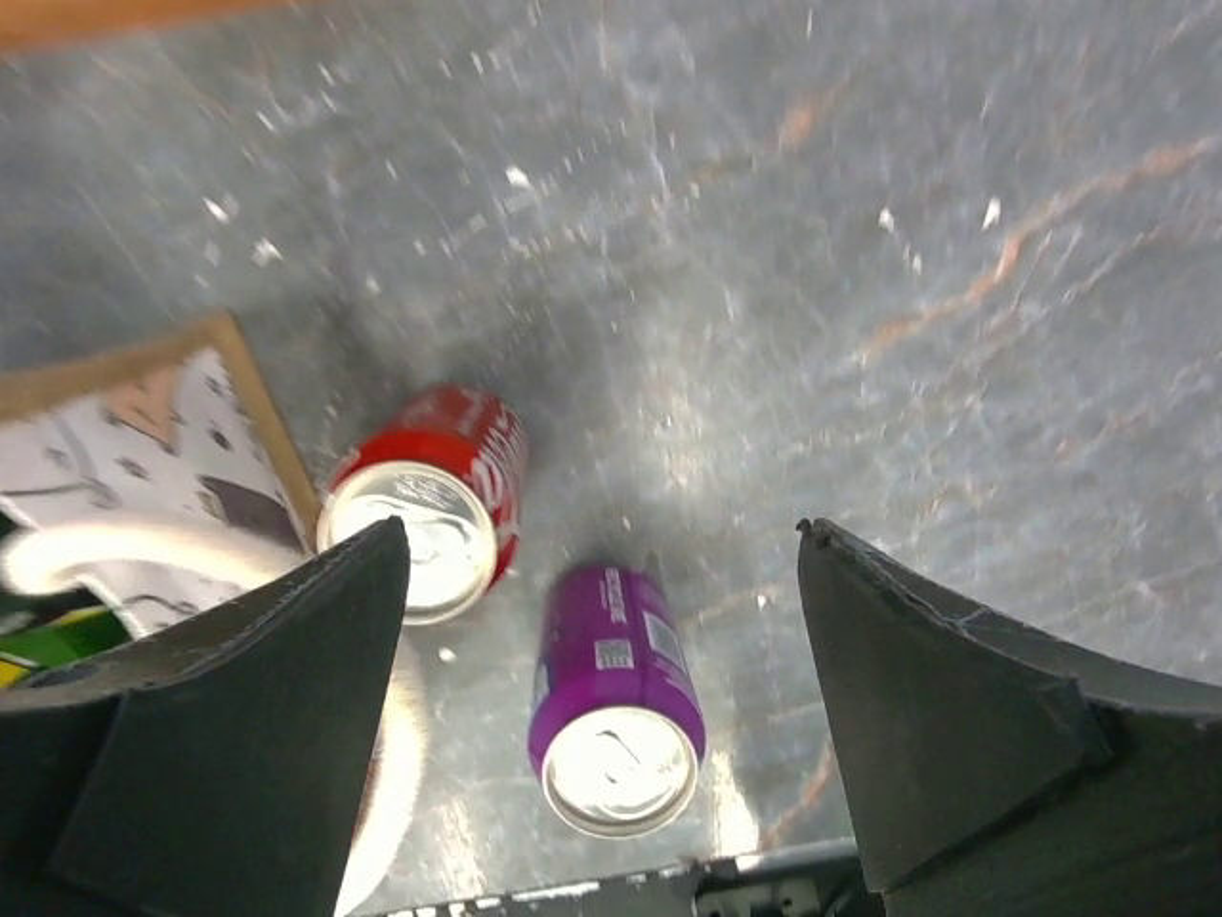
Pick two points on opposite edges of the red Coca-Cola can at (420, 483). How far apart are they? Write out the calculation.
Actual size ~ 6.0 cm
Endpoints: (368, 439), (511, 560)
Apparent size = sqrt((511 - 368)**2 + (560 - 439)**2) = 187 px
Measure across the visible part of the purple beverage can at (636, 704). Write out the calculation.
Actual size ~ 6.0 cm
Endpoints: (535, 692), (700, 712)
Apparent size = sqrt((700 - 535)**2 + (712 - 692)**2) = 166 px
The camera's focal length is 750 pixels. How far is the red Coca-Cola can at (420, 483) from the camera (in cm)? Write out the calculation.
Distance from the camera = focal length * actual size / apparent size = 750 * 6.0 / 187 = 24.1 cm
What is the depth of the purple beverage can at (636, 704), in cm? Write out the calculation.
Distance from the camera = focal length * actual size / apparent size = 750 * 6.0 / 166 = 27.1 cm
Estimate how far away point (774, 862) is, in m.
0.41
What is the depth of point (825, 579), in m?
0.13
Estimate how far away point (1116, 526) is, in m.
0.37
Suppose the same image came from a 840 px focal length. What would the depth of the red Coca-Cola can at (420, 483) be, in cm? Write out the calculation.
Distance from the camera = focal length * actual size / apparent size = 840 * 6.0 / 187 = 27.0 cm
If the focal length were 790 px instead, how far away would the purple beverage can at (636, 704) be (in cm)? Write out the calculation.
Distance from the camera = focal length * actual size / apparent size = 790 * 6.0 / 166 = 28.6 cm
